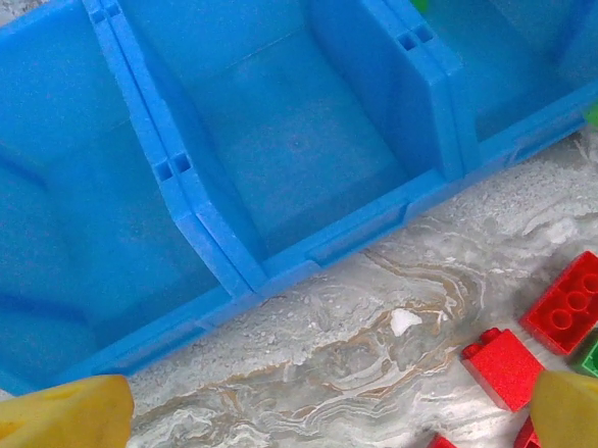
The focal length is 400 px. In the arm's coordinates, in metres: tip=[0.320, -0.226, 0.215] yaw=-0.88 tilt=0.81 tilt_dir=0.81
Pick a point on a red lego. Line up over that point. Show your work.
Red lego: pixel (585, 291)
Spot straight below the gripper: (365, 396)
Gap right in the image ≈ 0.145 m
Gap up in the image ≈ 0.063 m
Image right, in the arm's axes = (cos(yaw), sin(yaw)) = (cos(-0.88), sin(-0.88)) = (0.637, -0.771)
Image up, in the arm's axes = (-sin(yaw), cos(yaw)) = (0.771, 0.637)
Move = gap right × image right + gap up × image up = 0.145 × (0.637, -0.771) + 0.063 × (0.771, 0.637) = (0.141, -0.072) m
Goal = tip + move = (0.320, -0.226) + (0.141, -0.072) = (0.461, -0.298) m
Length of the move = √(0.141² + (-0.072)²) = 0.158 m
Lined up before the move (within 0.02 m)? 0.158 ≥ 0.02, so no
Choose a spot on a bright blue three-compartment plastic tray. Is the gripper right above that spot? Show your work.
Bright blue three-compartment plastic tray: pixel (269, 104)
Spot straight below the gripper: (365, 396)
Gap right in the image ≈ -0.075 m
Gap up in the image ≈ 0.241 m
Image right, in the arm's axes = (cos(yaw), sin(yaw)) = (cos(-0.88), sin(-0.88)) = (0.637, -0.771)
Image up, in the arm's axes = (-sin(yaw), cos(yaw)) = (0.771, 0.637)
Move = gap right × image right + gap up × image up = -0.075 × (0.637, -0.771) + 0.241 × (0.771, 0.637) = (0.138, 0.211) m
Goal = tip + move = (0.320, -0.226) + (0.138, 0.211) = (0.458, -0.015) m
Length of the move = √(0.138² + 0.211²) = 0.252 m
Lined up (within 0.02 m)? 0.252 ≥ 0.02, so no
